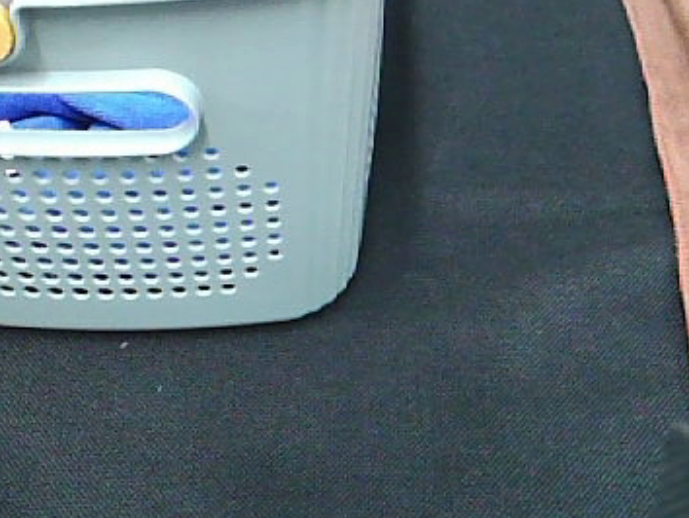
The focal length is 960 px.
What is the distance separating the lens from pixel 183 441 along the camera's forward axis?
398 mm

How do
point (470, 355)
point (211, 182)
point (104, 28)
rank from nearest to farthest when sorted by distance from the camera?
point (104, 28) < point (211, 182) < point (470, 355)

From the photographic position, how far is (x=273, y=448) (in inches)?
15.63

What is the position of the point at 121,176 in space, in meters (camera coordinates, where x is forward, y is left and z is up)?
(0.343, 0.080, 0.030)

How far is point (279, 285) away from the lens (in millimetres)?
409

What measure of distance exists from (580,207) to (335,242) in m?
0.15

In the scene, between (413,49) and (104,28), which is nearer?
(104,28)

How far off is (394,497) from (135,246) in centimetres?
14.3

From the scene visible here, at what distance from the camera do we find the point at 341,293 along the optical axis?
0.45 metres

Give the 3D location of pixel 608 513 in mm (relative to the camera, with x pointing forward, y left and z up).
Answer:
(381, -103, -99)

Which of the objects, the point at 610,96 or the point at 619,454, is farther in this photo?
the point at 610,96

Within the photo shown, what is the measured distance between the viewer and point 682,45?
564mm

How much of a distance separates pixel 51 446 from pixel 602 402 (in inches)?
9.11

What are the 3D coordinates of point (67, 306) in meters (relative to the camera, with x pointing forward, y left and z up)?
(0.408, 0.119, -0.020)

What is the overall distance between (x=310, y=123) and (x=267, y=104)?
0.02 metres

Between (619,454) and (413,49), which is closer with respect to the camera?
(619,454)

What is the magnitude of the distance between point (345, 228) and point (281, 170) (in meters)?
0.06

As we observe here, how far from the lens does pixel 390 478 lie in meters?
0.39

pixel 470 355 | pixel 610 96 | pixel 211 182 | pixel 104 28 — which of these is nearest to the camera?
pixel 104 28

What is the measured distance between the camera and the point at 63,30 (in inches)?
11.26

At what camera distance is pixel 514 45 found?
1.847 ft

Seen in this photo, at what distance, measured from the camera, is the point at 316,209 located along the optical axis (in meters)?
0.38

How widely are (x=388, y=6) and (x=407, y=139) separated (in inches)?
4.56
